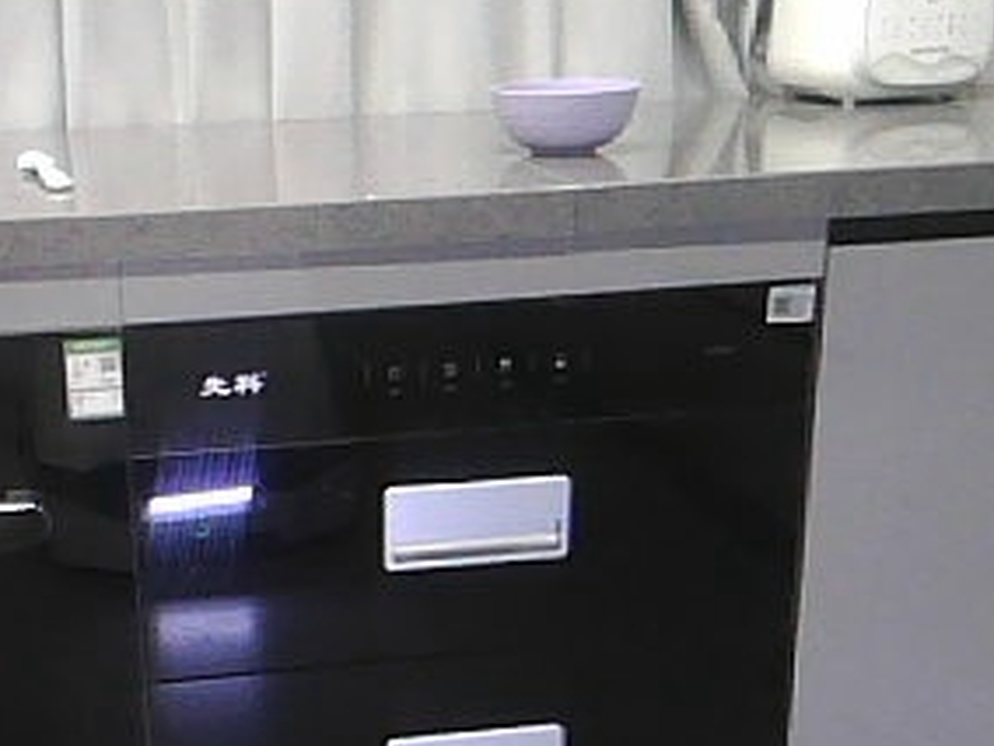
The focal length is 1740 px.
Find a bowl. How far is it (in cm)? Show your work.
Pixel: (558, 117)
Opposite edges: (498, 115), (628, 115)
Apparent span = 628 - 498 = 130 px
Physical span: about 11.2 cm
Depth = focal length * physical span / apparent span = 1740 * 11.2 / 130 = 149.9 cm
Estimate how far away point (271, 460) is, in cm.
144.5
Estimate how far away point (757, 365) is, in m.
1.478
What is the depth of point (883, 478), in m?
1.531
